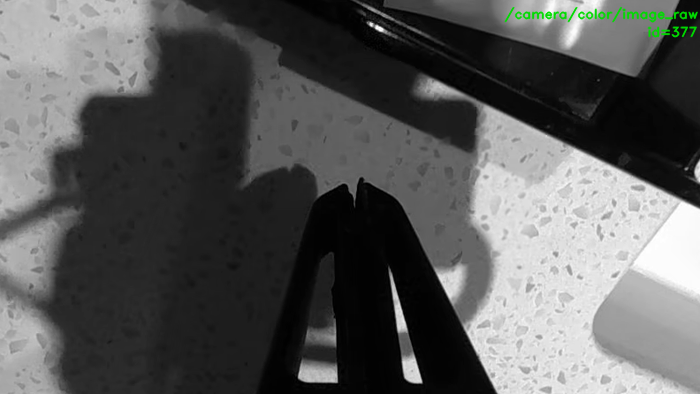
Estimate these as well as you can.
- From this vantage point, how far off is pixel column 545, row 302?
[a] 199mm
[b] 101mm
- a
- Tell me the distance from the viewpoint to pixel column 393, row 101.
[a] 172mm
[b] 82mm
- a
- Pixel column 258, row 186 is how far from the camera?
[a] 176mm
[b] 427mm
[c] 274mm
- a
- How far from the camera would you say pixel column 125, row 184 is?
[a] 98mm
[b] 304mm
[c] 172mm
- c
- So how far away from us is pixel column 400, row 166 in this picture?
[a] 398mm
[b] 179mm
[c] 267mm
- b
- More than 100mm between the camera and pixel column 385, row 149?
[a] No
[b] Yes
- b
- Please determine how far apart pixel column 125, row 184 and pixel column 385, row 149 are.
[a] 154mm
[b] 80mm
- b
